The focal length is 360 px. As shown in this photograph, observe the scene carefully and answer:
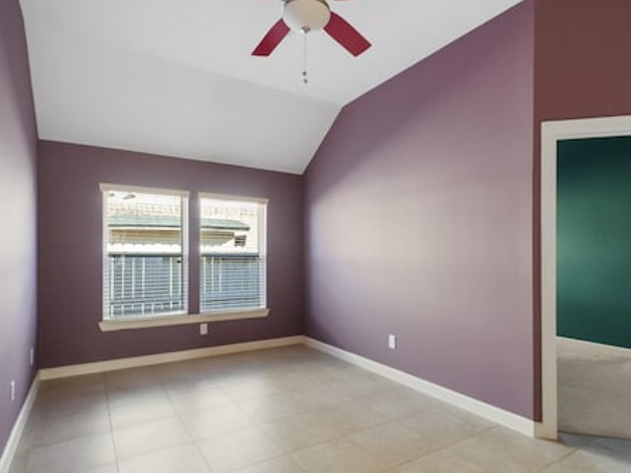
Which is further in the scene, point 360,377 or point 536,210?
point 360,377

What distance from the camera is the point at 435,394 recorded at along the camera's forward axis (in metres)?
3.19

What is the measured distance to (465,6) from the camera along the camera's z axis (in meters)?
2.68

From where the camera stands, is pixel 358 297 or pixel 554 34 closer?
pixel 554 34

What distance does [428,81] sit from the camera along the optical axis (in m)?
3.34

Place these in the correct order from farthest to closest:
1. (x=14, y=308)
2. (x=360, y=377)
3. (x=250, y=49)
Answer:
(x=360, y=377) → (x=250, y=49) → (x=14, y=308)

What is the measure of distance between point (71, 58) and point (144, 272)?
226 centimetres

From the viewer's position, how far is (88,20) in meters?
2.74

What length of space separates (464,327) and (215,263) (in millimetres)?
3079

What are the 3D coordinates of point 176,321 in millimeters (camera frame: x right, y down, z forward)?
(-1682, 1040, 4285)

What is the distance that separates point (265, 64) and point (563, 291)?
195 inches

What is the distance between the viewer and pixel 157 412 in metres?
2.86

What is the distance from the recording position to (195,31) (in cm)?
289

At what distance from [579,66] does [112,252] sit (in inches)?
181

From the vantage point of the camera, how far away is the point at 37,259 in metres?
3.57

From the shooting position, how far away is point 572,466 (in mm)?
2144

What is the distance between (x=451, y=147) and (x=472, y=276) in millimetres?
1112

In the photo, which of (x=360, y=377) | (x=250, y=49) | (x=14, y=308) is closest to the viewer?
(x=14, y=308)

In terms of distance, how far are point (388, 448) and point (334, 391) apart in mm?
1022

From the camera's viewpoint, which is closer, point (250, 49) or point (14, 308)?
point (14, 308)

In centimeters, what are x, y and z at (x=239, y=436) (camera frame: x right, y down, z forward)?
(-54, 143, 249)

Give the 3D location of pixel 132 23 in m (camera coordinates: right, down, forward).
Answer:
(-1.39, -1.61, 2.77)

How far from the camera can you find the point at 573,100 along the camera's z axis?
2537 millimetres
